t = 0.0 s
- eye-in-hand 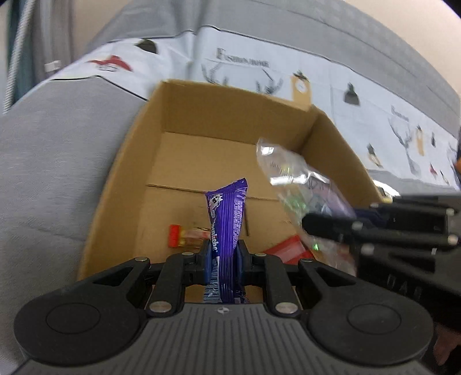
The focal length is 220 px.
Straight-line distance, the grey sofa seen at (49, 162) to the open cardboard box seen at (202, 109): 258 mm.
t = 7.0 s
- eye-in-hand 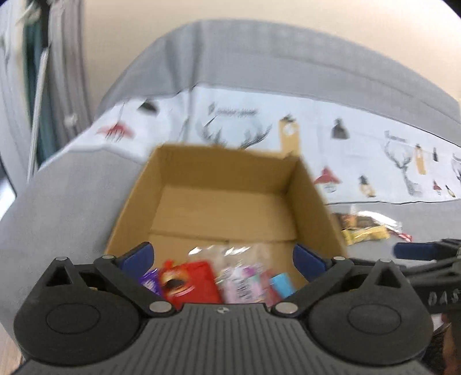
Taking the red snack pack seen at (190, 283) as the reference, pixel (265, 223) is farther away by 132 mm.
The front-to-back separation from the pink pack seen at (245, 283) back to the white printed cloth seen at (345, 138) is 279 mm.
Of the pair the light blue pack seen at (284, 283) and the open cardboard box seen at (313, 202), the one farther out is the open cardboard box.
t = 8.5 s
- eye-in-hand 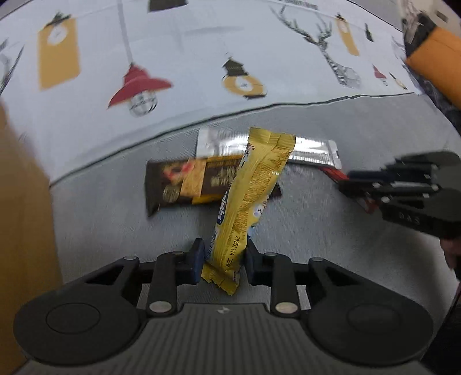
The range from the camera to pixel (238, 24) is 255 mm.
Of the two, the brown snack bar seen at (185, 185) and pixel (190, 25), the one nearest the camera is the brown snack bar seen at (185, 185).
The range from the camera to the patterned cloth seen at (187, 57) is 234 mm.
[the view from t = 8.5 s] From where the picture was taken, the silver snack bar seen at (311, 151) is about 214 mm away.
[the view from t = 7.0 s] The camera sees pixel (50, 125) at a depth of 533 mm.
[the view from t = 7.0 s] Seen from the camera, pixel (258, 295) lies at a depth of 265 mm.
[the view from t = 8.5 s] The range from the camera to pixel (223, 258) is 127 mm.
